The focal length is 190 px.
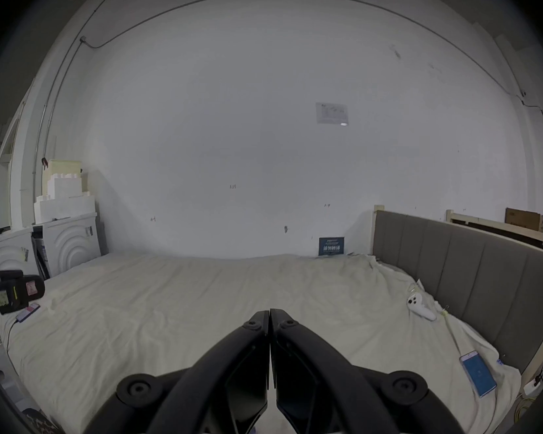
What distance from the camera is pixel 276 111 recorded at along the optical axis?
111.2 centimetres

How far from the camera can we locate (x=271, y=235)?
3.932ft

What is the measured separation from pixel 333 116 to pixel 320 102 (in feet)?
0.440

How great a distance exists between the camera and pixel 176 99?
3.598 feet

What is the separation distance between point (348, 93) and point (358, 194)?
74.7cm

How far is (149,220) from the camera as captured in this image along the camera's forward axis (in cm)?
120.7

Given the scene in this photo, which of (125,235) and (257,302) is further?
(125,235)

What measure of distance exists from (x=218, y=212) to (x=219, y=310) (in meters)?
0.730

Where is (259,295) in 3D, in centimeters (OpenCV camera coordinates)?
(-4.7, 30.3, 67.3)

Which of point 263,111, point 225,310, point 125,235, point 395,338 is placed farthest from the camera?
point 125,235

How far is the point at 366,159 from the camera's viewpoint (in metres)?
1.133

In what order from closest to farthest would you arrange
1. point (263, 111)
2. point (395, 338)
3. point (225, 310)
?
1. point (395, 338)
2. point (225, 310)
3. point (263, 111)

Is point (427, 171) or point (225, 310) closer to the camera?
point (225, 310)

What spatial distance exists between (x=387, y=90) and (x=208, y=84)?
1.347 meters

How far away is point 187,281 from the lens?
780 mm

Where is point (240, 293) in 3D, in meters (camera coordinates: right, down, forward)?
(-0.122, 0.303, 0.689)

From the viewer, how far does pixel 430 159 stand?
1.101 metres

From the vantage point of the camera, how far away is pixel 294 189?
116.8 centimetres

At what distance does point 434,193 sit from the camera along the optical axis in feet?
3.705

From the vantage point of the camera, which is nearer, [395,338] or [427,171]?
[395,338]

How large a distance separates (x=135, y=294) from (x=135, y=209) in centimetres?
86.9

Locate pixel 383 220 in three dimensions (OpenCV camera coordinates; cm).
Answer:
(65.6, 1.3, 96.8)

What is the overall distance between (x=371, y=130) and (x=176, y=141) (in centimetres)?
135.8
